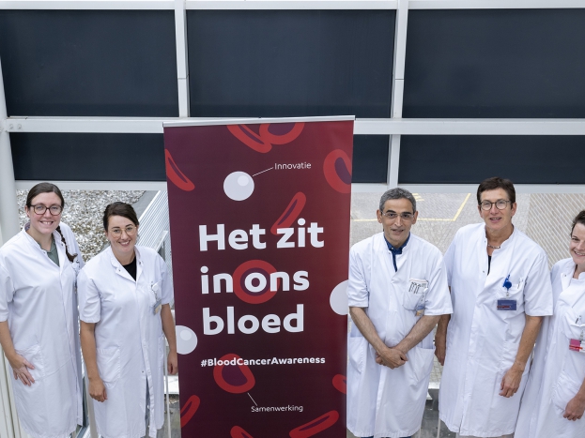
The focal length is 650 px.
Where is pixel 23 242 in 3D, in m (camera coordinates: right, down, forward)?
(-1.11, 0.10, 2.70)

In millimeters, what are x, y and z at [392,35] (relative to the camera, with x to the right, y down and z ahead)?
(515, -943, 3300)

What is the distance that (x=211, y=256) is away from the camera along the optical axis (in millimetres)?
2550

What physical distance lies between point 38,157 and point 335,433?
2.13 meters

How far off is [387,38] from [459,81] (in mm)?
440

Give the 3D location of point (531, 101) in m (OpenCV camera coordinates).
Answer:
(1.27, -0.62, 3.39)

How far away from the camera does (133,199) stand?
5.31 m

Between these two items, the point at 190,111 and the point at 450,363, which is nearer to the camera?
the point at 450,363

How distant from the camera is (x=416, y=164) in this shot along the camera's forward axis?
3.51 meters

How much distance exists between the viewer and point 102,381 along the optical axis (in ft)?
9.09

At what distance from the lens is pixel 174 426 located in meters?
5.33

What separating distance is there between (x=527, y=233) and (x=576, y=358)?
4.80 metres

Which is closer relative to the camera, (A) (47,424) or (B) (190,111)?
(A) (47,424)

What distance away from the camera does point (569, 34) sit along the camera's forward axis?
3283 mm

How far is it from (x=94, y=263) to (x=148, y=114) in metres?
1.09

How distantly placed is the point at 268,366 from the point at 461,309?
879 millimetres

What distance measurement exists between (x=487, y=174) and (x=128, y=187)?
1977 millimetres

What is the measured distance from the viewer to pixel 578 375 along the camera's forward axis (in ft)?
8.70

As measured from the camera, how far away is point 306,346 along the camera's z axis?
8.92ft

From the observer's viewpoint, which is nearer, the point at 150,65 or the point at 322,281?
the point at 322,281

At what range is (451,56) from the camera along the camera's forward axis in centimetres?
332
